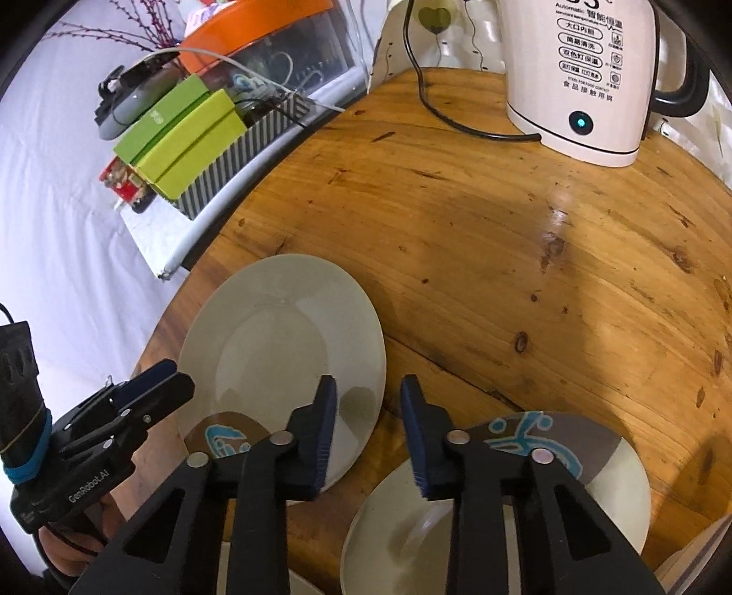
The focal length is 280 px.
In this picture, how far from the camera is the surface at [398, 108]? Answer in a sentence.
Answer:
That's 251 millimetres.
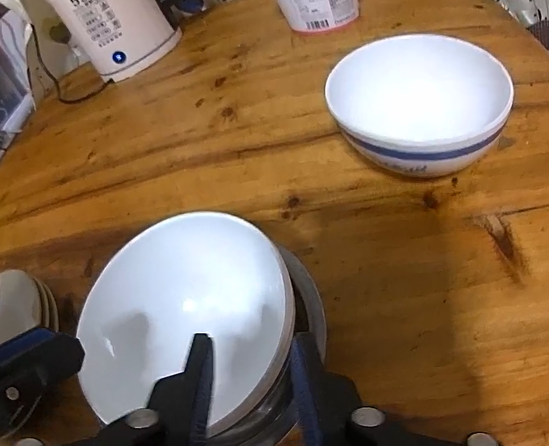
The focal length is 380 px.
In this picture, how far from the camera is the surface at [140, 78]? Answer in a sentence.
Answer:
That's 483 millimetres.
